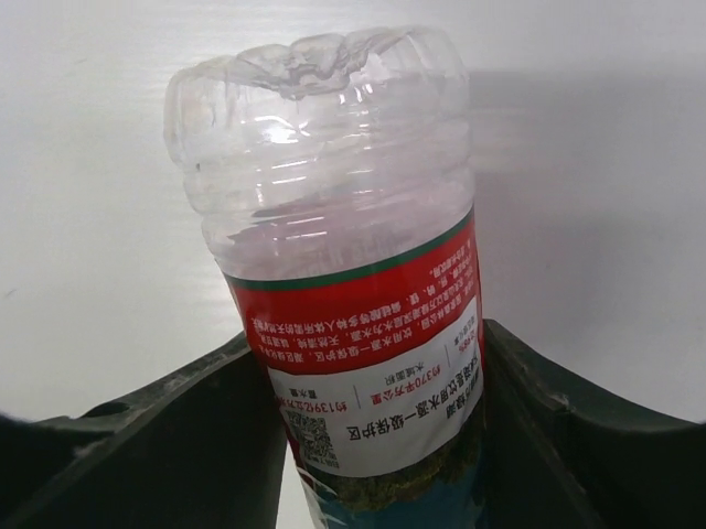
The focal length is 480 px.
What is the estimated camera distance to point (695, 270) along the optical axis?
168mm

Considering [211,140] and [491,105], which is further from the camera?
[491,105]

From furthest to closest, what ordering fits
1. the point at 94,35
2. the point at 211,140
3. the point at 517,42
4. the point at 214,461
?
the point at 94,35
the point at 517,42
the point at 211,140
the point at 214,461

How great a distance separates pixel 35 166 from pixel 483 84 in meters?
0.177

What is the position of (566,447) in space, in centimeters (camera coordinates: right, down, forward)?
(2.8, 2.4, 5.9)

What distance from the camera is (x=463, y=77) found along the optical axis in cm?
15.9

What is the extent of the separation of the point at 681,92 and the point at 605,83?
2.6 centimetres

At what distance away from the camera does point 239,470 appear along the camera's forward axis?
0.090 m

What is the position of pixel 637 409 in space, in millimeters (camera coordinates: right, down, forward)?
(46, 24, 73)

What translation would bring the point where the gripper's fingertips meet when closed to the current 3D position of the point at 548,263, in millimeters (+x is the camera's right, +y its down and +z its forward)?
(65, -18, 27)

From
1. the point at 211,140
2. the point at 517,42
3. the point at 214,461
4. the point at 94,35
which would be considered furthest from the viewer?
the point at 94,35

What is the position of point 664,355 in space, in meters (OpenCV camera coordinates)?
(0.124, 0.036, 0.179)

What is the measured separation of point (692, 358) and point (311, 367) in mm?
170

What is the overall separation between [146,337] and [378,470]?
0.506ft

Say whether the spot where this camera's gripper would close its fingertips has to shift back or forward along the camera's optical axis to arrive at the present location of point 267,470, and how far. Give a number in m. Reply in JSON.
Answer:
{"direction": "back", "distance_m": 0.042}

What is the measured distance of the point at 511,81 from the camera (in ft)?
0.525

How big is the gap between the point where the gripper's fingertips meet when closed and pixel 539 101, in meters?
0.093

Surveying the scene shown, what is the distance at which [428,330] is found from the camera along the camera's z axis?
3.39 inches

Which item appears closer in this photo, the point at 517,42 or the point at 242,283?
the point at 242,283

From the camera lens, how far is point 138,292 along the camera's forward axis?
0.208 metres

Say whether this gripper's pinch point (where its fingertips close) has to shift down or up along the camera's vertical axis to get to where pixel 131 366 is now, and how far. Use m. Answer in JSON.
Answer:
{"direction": "down", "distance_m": 0.028}

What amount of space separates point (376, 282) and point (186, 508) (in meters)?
0.042

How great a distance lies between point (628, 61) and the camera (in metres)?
0.152

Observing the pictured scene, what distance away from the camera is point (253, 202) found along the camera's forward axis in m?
0.088

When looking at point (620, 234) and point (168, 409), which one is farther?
point (620, 234)

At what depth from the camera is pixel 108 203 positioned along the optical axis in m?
0.198

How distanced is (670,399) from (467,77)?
15.2cm
